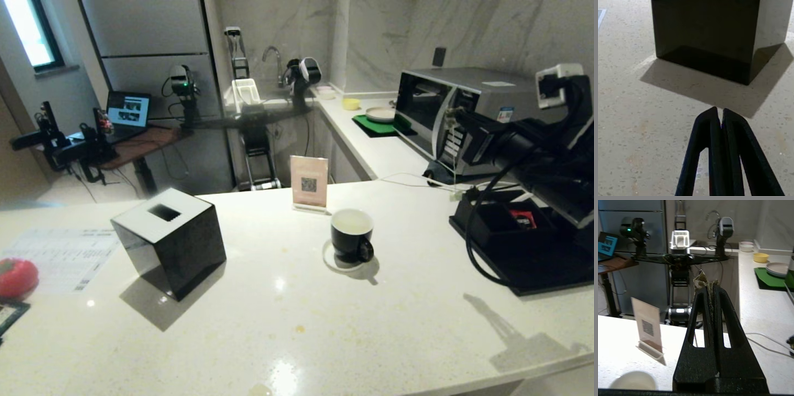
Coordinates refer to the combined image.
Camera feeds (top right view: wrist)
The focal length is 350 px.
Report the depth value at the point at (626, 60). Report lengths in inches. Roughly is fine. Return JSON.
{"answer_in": 18}
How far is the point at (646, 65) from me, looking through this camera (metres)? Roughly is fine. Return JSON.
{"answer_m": 0.44}
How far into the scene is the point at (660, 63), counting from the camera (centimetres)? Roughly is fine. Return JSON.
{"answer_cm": 45}
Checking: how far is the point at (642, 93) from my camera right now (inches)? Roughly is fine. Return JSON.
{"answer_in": 16}
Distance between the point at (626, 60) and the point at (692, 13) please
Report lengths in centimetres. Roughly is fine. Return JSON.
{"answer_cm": 11}
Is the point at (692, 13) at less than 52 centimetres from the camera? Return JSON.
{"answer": true}
